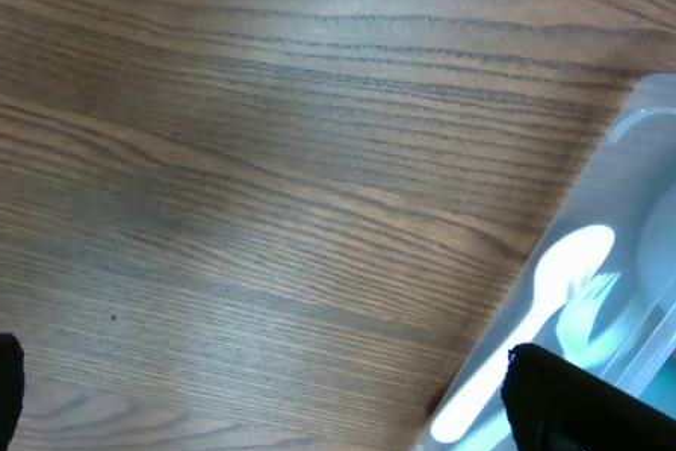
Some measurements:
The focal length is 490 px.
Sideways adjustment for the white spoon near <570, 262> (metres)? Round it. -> Right by 0.17 metres.
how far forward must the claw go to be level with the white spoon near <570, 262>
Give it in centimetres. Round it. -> Roughly 15 centimetres.
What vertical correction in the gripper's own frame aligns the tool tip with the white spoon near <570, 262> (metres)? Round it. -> Down by 0.08 metres.
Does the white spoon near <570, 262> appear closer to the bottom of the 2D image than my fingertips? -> No.
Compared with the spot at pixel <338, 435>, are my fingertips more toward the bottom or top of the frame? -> Top.
